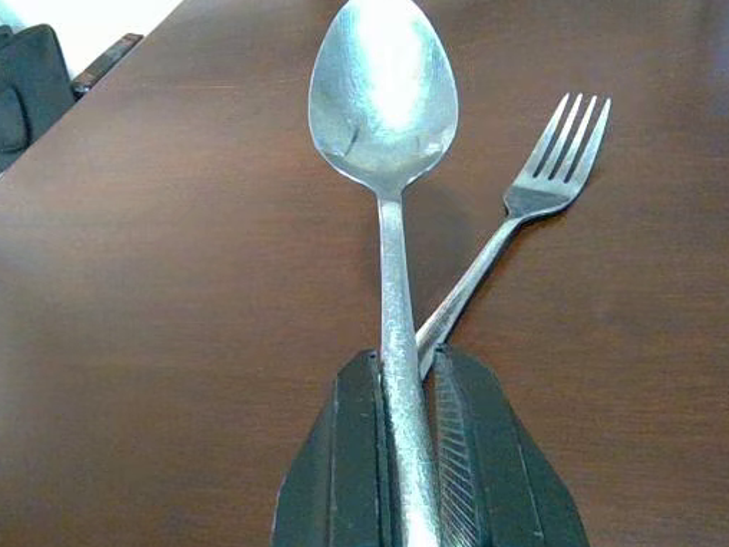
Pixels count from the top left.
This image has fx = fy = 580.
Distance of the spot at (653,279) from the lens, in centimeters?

Its depth is about 15.6 centimeters.

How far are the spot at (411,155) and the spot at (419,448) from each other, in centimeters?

roughly 10.2 centimeters

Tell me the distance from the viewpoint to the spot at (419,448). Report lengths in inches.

3.5 inches, roughly.

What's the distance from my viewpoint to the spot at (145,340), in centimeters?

19.2 centimeters.

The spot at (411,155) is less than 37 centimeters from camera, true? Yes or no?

yes

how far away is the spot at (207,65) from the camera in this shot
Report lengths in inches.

Close to 14.5 inches.

